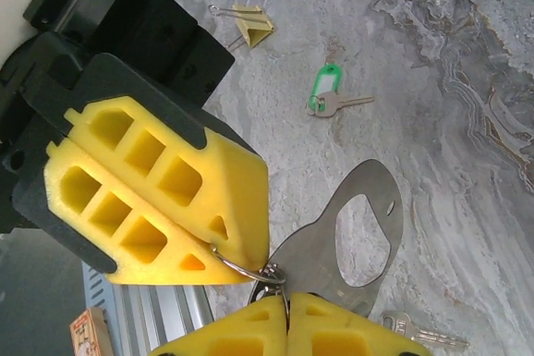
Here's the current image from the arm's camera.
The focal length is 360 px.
If each object's y is its pixel distance from the top edge of the image, which is nearer zero, the flat metal tag at (322, 245) or the yellow binder clip at (250, 26)?
the yellow binder clip

If the next step is grabbing the silver key at (423, 332), which way, right or left in the camera image, should the gripper head?
right

With image x growing to the right, if the target is the yellow binder clip at (250, 26) and the gripper is at the silver key at (423, 332), is the error (target x minus gripper x) negative or positive?
negative

